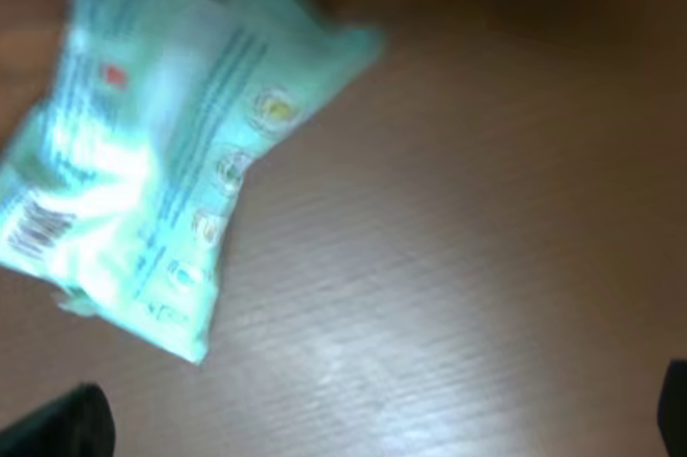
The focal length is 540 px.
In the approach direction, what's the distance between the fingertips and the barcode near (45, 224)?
7.1 cm
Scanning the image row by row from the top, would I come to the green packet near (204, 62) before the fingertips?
yes
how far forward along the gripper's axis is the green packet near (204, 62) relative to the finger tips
6.5 cm
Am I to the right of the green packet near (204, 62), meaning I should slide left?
yes
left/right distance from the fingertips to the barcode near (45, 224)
9.7 cm left
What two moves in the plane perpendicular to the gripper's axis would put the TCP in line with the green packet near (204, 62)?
4.2 cm left / 5.1 cm up
